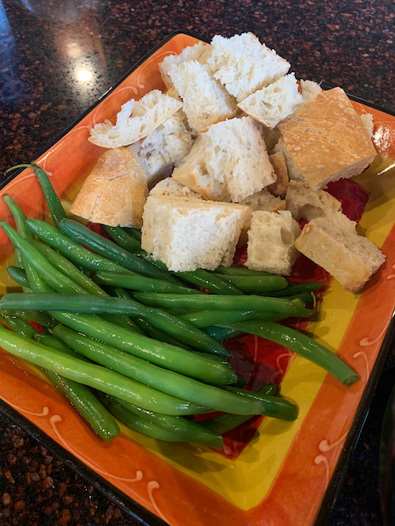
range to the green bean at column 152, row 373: 199 millimeters
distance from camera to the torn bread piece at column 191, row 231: 230 millimeters
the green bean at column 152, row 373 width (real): 8 millimeters
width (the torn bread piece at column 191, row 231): 46 millimeters
